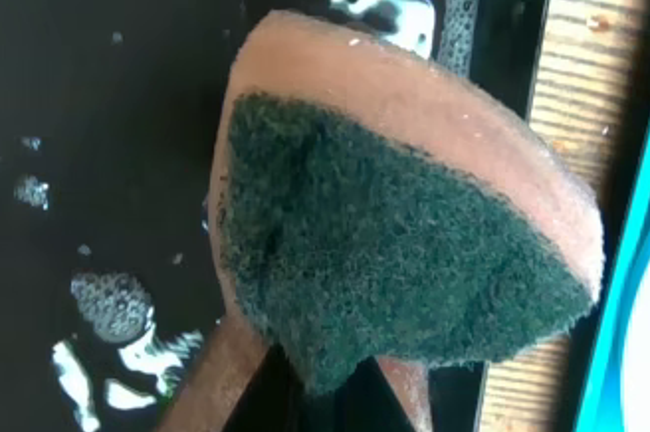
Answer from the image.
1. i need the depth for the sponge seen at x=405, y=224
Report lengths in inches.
The sponge seen at x=405, y=224 is at a depth of 3.3 inches.
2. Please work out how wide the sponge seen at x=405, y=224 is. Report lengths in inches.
The width across the sponge seen at x=405, y=224 works out to 2.0 inches.
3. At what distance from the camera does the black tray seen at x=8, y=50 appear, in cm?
The z-distance from the camera to the black tray seen at x=8, y=50 is 17.2 centimeters.
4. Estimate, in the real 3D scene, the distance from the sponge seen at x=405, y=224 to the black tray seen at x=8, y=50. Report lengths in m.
From the sponge seen at x=405, y=224 to the black tray seen at x=8, y=50 it is 0.135 meters.
